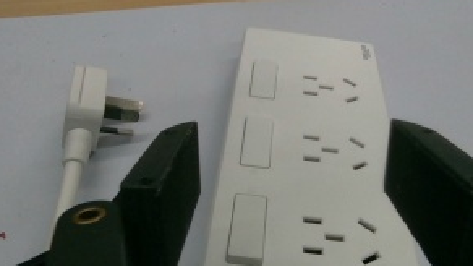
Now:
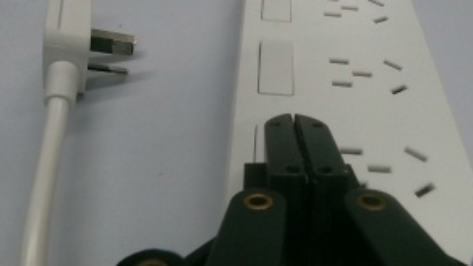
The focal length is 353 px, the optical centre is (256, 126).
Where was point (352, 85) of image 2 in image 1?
[320, 160]
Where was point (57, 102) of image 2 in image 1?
[73, 165]
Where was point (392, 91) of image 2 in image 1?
[354, 167]
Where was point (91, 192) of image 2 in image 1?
hidden
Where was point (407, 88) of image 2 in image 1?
[367, 164]
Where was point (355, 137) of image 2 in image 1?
[317, 208]
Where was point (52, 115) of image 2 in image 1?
[68, 176]
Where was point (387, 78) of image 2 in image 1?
[351, 155]
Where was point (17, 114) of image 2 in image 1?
[37, 167]
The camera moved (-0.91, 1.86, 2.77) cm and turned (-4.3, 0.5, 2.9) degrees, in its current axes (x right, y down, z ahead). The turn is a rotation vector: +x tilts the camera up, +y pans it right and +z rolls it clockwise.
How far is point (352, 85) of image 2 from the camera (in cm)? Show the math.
Match in image 1: (320, 160)
Lens distortion: small
With the camera's turn undone = (320, 160) rotated by (4.3, -0.5, -2.9) degrees = (318, 130)
Shift in y = 130 - 85 = 45 px
Pixels from centre = 130 - 126 = 4 px
Depth = (focal length * move down - pixels from centre * move ahead) / shift = (353 * 1.86 - 4 * 2.77) / 45 = (656.58 - 11.08) / 45 = 645.5 / 45 = 14.3 cm
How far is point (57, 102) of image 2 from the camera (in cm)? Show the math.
Match in image 1: (73, 165)
Lens distortion: small
With the camera's turn undone = (73, 165) rotated by (4.3, -0.5, -2.9) degrees = (72, 148)
Shift in y = 148 - 102 = 46 px
Pixels from centre = 148 - 126 = 22 px
Depth = (focal length * move down - pixels from centre * move ahead) / shift = (353 * 1.86 - 22 * 2.77) / 46 = (656.58 - 60.94) / 46 = 595.64 / 46 = 12.9 cm
